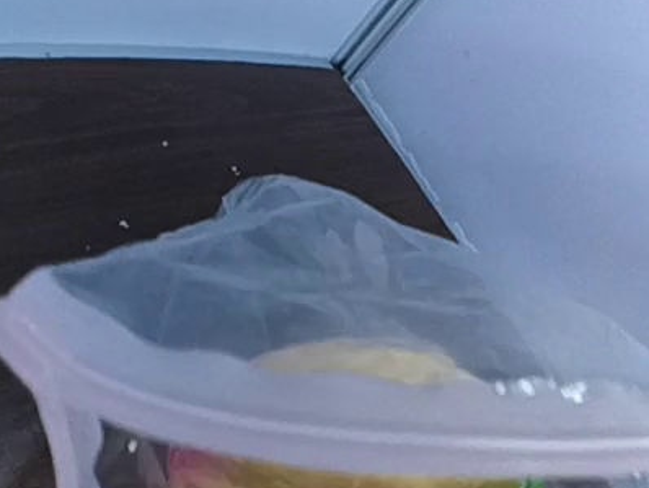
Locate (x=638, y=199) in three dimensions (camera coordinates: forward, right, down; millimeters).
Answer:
(470, 303, -44)

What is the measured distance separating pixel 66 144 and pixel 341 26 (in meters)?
0.368

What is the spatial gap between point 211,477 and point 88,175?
0.973 ft

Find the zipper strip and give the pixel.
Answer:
(367, 420)

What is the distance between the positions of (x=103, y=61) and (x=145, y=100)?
0.052 metres

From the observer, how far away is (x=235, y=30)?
1.679 feet

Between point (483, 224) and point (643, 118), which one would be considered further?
point (483, 224)

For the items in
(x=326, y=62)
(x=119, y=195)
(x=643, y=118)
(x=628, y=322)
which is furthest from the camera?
(x=326, y=62)

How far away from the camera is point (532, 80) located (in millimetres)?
520

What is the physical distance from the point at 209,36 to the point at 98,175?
0.224 m

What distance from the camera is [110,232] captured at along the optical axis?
1.059ft

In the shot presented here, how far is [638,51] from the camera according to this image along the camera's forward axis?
0.445 meters

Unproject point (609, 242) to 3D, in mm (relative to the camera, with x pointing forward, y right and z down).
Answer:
(496, 283, -3)

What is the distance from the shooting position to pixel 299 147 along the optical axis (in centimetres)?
47.9

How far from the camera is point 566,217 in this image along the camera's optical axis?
0.521 metres

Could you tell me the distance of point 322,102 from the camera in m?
0.546

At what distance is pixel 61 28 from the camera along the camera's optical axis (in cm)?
38.7

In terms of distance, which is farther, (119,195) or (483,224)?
(483,224)
